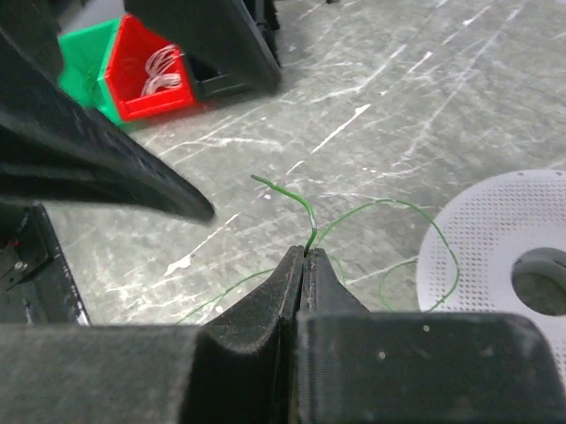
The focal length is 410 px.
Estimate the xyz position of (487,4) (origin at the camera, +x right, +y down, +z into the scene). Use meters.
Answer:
(0.280, -0.286, 0.529)

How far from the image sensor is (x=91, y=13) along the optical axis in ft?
2.50

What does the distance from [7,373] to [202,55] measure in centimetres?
18.4

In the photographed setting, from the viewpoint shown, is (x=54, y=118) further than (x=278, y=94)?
No

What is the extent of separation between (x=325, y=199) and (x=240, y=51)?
0.991ft

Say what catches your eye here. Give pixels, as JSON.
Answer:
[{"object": "wire", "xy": [307, 205]}]

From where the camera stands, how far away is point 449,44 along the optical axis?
51.7 cm

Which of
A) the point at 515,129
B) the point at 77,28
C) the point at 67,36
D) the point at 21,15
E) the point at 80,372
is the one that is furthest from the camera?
the point at 77,28

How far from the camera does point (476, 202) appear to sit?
33.8cm

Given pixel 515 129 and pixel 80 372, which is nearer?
pixel 80 372

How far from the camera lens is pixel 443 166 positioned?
439mm

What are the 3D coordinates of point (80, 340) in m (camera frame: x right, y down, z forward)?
(-0.017, 0.011, 0.035)

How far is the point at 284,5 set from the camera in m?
0.68

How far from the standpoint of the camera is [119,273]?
0.53m

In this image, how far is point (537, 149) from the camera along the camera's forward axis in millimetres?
409

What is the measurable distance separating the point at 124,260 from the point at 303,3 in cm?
48.3

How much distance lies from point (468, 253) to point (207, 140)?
1.292 ft

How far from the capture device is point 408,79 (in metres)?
0.51
